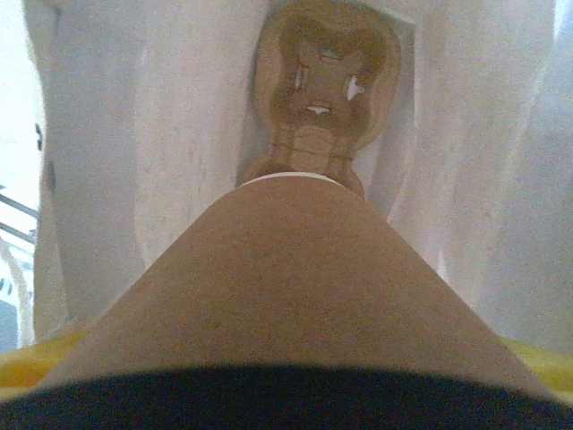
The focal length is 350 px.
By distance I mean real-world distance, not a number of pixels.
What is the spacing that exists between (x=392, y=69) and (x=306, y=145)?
9.5cm

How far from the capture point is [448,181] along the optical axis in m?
0.327

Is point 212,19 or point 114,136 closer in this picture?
point 212,19

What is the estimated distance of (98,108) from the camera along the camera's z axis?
1.058 ft

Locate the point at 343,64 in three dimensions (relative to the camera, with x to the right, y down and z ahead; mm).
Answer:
(50, -128, 299)

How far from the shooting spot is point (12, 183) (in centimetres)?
35.1

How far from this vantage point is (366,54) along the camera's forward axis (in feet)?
0.960

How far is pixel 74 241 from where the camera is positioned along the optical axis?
356mm

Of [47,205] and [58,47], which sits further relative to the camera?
[47,205]

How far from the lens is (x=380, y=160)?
32.6cm

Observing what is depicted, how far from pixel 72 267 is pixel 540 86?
476 millimetres

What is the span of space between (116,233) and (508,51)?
39.5 cm

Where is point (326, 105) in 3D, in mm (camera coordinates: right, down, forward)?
(36, -96, 307)

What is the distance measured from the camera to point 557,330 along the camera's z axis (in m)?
0.355

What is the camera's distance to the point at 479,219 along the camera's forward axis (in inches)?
13.17

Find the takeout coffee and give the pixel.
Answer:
(295, 296)

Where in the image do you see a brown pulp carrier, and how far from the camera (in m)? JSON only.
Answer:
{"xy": [327, 80], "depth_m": 0.303}

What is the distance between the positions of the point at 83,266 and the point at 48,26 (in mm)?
226

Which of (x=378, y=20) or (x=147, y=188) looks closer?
(x=378, y=20)
